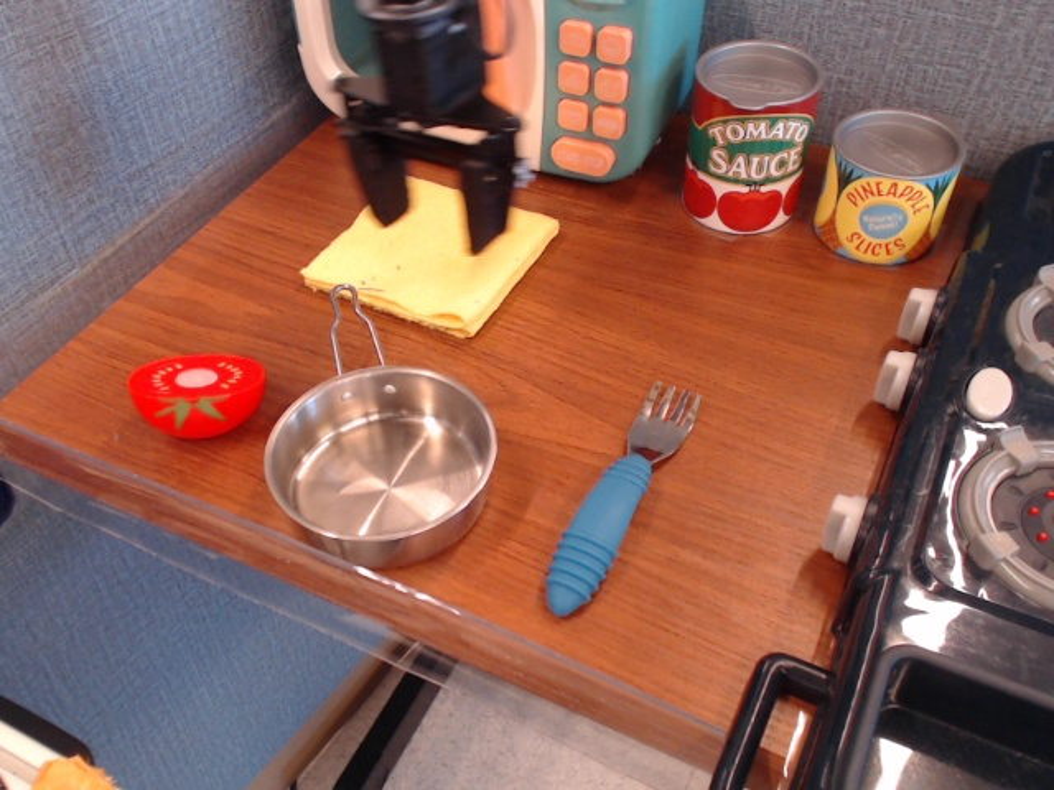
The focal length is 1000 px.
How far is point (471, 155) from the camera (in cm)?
43.3
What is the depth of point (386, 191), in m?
0.48
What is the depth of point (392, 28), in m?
0.40
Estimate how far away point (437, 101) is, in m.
0.43
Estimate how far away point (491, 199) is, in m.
0.44
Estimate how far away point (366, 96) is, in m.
0.45
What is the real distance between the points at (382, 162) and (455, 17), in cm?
8.2
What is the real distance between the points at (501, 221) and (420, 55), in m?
0.09
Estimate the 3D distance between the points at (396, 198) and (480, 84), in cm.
7.3
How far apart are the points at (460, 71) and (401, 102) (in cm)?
2.9
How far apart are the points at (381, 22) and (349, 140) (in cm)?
7.2
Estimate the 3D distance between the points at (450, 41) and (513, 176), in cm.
6.1
